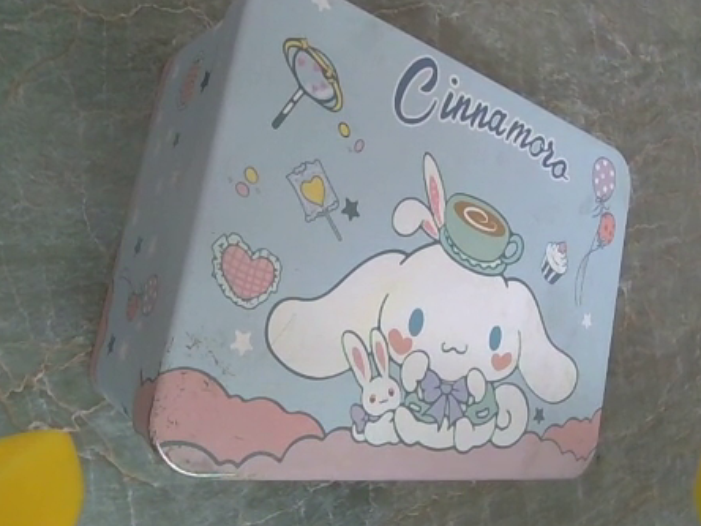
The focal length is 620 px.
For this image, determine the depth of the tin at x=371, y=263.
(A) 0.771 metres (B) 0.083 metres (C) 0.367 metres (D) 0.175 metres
(D) 0.175 metres

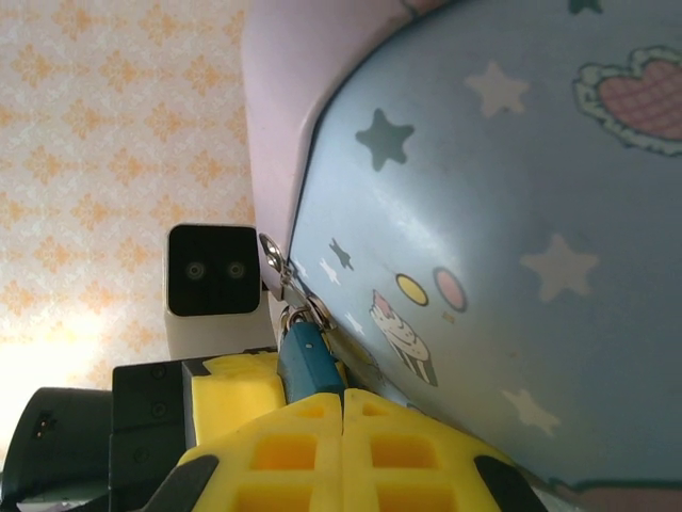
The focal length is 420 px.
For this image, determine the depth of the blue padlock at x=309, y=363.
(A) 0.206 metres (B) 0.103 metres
(B) 0.103 metres

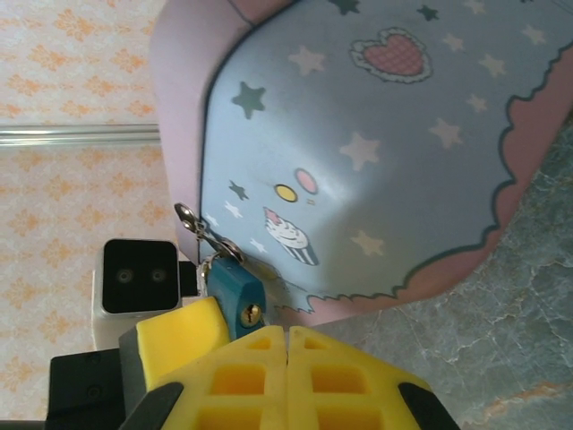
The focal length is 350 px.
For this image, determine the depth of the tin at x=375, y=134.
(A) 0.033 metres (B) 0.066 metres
(B) 0.066 metres

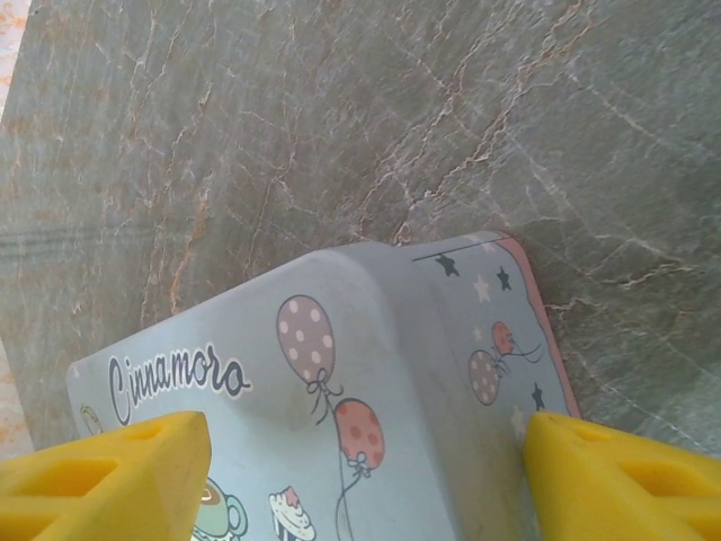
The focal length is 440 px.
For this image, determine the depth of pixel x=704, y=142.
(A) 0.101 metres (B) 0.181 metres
(A) 0.101 metres

